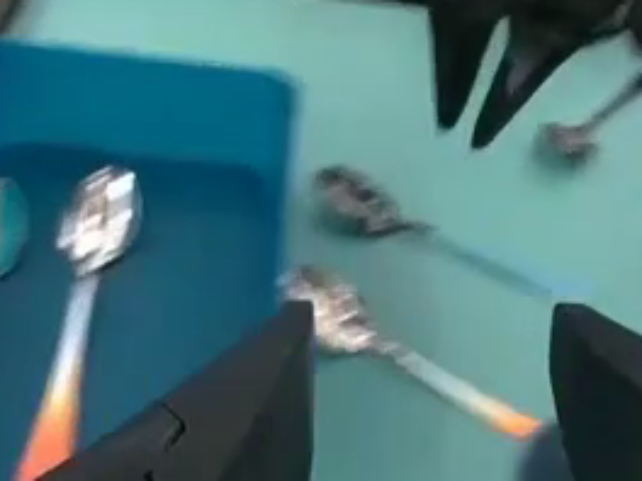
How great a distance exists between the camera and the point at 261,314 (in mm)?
412

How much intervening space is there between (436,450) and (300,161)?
200mm

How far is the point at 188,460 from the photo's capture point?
0.064m

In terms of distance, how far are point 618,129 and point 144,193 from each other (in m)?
0.329

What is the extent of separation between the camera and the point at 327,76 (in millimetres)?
546

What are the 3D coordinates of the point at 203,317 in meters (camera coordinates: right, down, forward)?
(-0.059, 0.038, 0.407)

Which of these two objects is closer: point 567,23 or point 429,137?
point 567,23

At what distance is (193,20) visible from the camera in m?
0.569

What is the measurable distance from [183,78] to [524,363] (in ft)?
0.791

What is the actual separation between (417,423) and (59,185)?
0.237 m

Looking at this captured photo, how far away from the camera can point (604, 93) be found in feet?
1.877

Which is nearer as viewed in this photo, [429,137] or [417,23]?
[429,137]

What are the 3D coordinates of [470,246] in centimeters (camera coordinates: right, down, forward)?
(8.8, 0.3, 45.8)

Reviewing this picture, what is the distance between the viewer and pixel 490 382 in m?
0.400

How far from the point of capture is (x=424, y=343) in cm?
41.2

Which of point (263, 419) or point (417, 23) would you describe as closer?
point (263, 419)

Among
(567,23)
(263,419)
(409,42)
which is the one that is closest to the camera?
(263,419)

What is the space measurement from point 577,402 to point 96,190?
36.3cm

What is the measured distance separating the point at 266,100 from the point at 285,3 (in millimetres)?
181

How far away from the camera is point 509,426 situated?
383mm

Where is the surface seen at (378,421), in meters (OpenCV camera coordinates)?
(0.028, 0.086, 0.379)

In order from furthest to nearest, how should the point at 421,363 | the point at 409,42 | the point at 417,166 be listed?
the point at 409,42
the point at 417,166
the point at 421,363

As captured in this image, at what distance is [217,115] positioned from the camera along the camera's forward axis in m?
0.456
